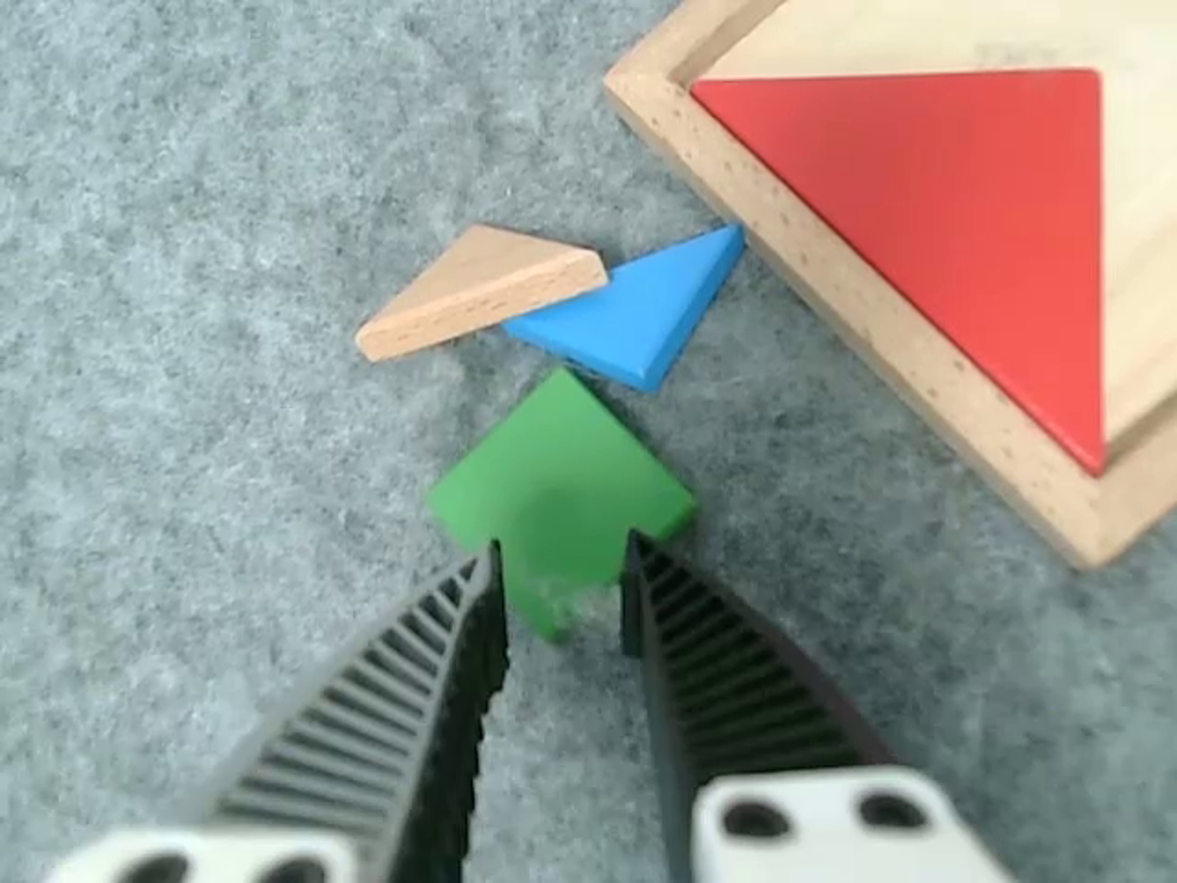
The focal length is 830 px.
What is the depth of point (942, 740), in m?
0.129
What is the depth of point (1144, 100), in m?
0.129
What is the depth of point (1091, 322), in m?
0.126
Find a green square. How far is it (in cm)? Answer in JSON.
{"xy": [561, 486], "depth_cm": 13.4}
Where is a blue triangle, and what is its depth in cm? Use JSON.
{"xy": [635, 309], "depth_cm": 13.6}
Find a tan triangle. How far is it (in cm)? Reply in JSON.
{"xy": [480, 293], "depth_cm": 13.7}
